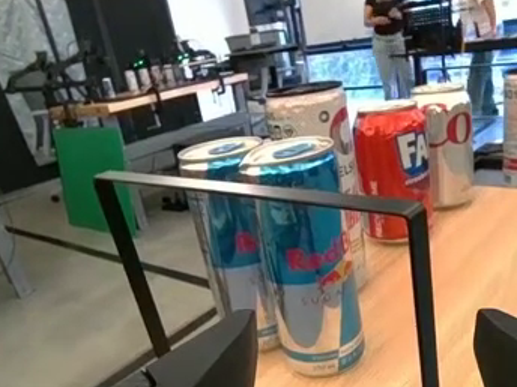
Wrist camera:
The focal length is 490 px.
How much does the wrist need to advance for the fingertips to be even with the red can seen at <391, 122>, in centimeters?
33.2 cm
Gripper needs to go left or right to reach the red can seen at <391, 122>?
right
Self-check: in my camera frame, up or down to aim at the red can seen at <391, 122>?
up
